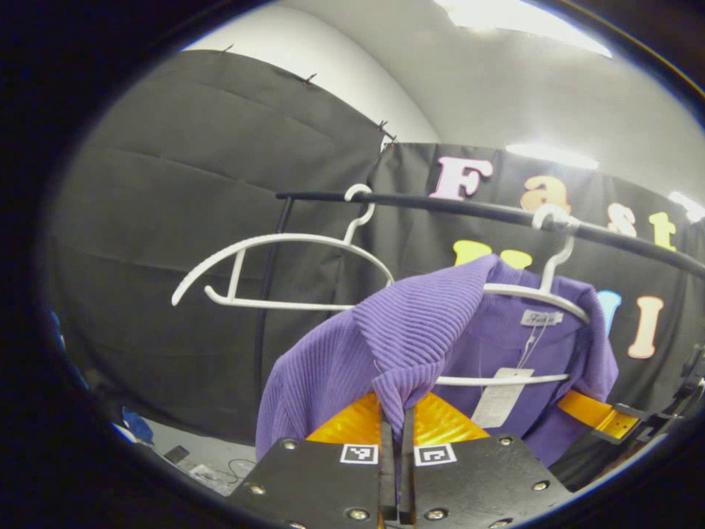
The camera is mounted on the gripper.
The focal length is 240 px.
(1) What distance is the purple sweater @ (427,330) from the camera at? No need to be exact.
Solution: Roughly 12 cm from the viewpoint.
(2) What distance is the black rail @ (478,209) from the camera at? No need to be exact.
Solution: Roughly 21 cm from the viewpoint.
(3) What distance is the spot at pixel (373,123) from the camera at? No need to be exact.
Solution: Roughly 122 cm from the viewpoint.
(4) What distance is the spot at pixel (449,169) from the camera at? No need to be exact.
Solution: Roughly 104 cm from the viewpoint.
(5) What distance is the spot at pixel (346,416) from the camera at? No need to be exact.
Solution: Roughly 9 cm from the viewpoint.
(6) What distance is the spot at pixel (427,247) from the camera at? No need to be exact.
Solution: Roughly 100 cm from the viewpoint.
